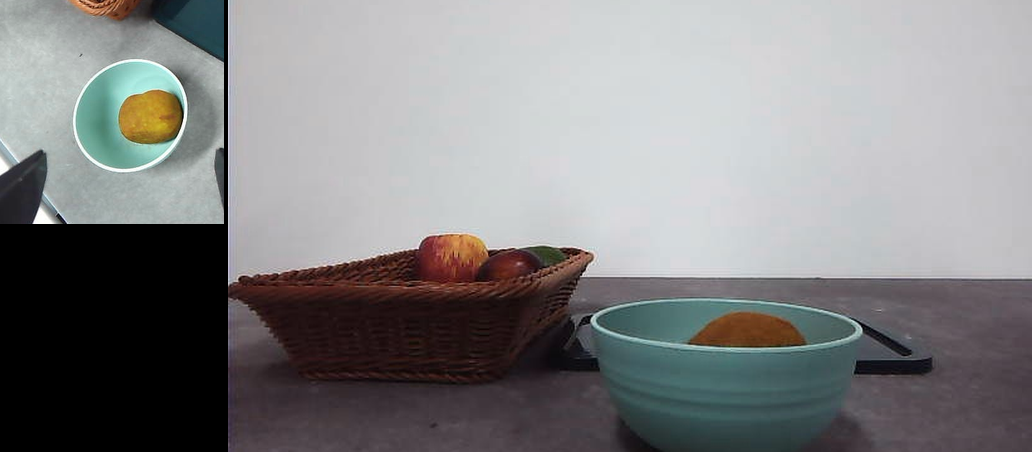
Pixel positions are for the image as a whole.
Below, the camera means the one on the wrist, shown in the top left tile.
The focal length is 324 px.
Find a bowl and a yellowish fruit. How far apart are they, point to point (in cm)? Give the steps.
Bowl: pixel (92, 119), depth ≈ 35.7 cm
Yellowish fruit: pixel (151, 116), depth ≈ 32.0 cm
Gap across the image ≈ 6.3 cm
Depth gap = 35.7 − 32.0 = 3.7 cm
Total distance = √(gap across the image² + depth gap²) = √(6.3² + 3.7²) = 7.3 cm
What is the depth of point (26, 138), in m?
0.412
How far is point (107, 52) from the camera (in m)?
0.431
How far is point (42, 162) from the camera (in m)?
0.117
